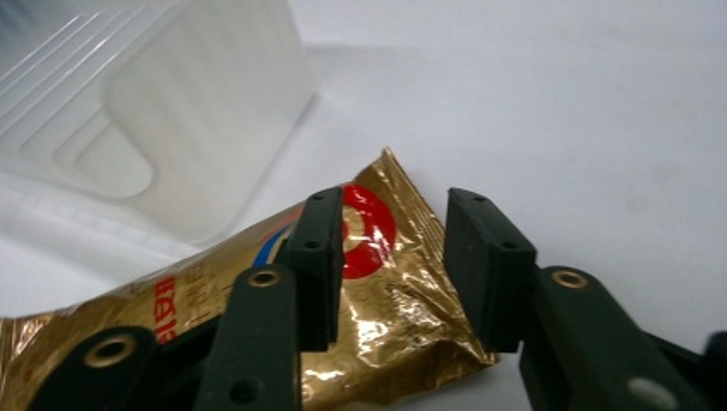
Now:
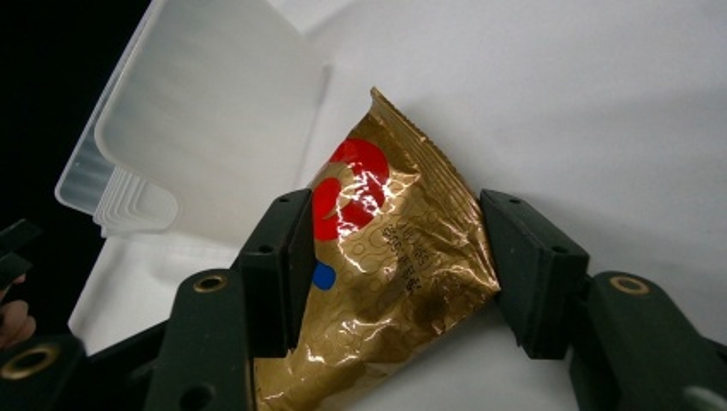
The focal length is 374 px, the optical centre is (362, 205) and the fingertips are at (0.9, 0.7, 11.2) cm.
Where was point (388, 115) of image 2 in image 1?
[397, 178]
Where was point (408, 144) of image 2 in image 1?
[414, 213]
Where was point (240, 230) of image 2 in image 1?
[193, 224]
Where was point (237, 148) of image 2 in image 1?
[222, 141]
